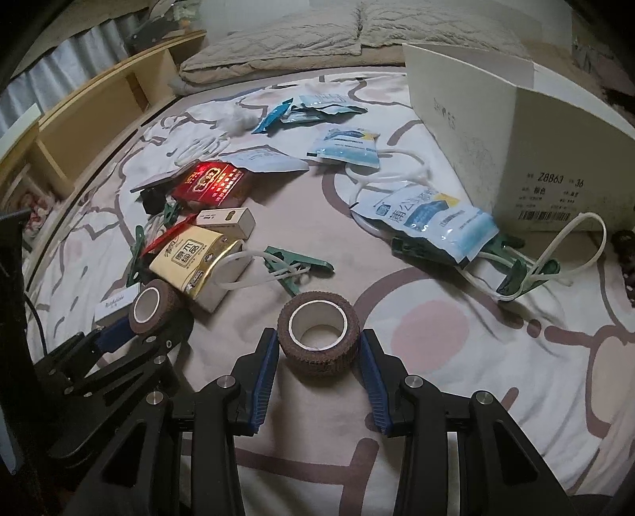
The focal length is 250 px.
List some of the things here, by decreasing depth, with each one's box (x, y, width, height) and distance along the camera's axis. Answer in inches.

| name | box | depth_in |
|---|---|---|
| white cable | [174, 136, 56, 31] | 13.4 |
| green plastic clip | [163, 202, 18, 27] | 9.2 |
| red packet | [171, 162, 80, 49] | 8.4 |
| blue white packet | [307, 126, 73, 43] | 8.4 |
| white cable | [345, 149, 85, 92] | 7.9 |
| green plastic clip | [126, 225, 20, 62] | 7.3 |
| small white box | [196, 208, 60, 32] | 7.1 |
| green plastic clip | [264, 246, 71, 51] | 6.4 |
| white cable | [210, 250, 100, 40] | 6.4 |
| green plastic clip | [391, 237, 78, 30] | 6.0 |
| blue white packet | [351, 185, 147, 79] | 5.3 |
| green plastic clip | [482, 233, 78, 62] | 4.1 |

